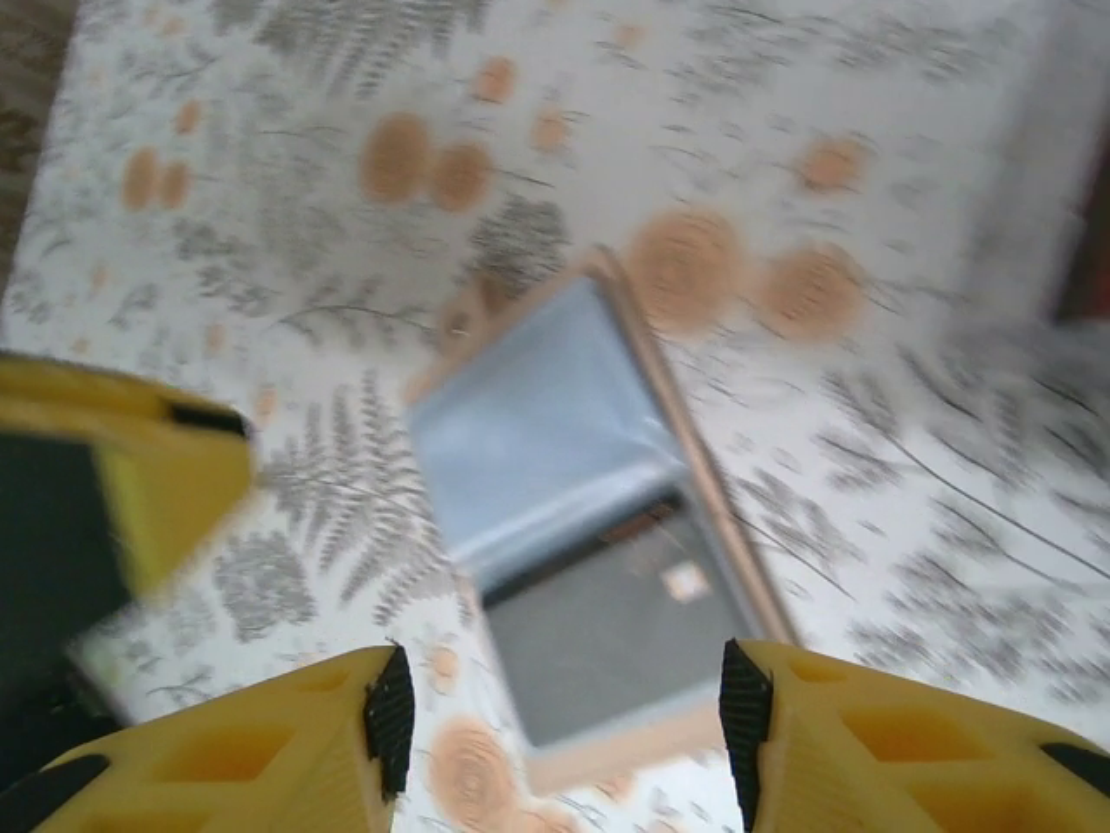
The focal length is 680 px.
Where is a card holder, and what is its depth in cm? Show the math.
Position in the image: (583, 512)
Edges: (514, 303), (677, 752)
Apparent span = √((677 - 514)² + (752 - 303)²) = 478 px
True span ≈ 16.0 cm
Distance = focal length × true span / apparent span = 680 × 16.0 / 478 = 22.8 cm
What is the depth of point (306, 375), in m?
0.310
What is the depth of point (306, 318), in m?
0.313
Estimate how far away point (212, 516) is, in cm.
15.3
